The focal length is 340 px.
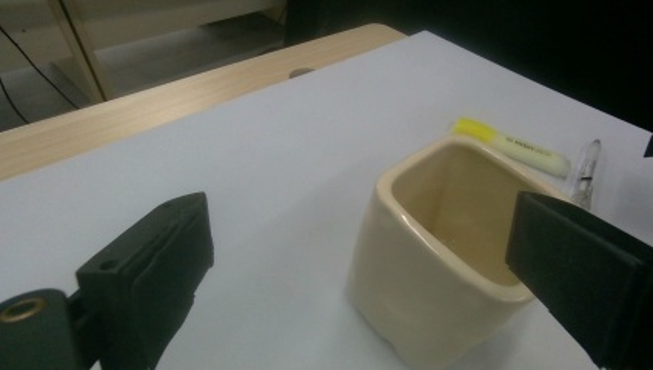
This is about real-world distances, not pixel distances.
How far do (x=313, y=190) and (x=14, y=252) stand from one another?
0.214 m

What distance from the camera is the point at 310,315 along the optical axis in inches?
8.61

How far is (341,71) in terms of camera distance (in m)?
0.439

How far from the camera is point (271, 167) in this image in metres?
0.307

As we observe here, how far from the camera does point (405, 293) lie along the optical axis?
159 mm

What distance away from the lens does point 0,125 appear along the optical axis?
1.230 metres

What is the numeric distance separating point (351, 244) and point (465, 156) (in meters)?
0.111

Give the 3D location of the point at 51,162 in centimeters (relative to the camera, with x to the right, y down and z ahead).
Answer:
(-25.6, -2.1, 30.8)

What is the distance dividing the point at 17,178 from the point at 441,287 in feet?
1.066

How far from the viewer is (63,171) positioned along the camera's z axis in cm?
27.5

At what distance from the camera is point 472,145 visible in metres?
0.184

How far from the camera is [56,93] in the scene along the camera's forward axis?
139.6 centimetres

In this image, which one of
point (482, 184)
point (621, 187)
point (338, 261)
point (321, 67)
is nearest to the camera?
point (482, 184)

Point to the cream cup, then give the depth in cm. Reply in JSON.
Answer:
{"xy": [438, 255], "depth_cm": 13.1}

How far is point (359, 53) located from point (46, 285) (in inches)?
18.80

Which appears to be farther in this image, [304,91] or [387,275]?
[304,91]

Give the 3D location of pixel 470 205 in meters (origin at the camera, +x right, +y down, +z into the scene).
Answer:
(0.088, 0.013, 0.205)

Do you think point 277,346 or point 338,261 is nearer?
point 277,346
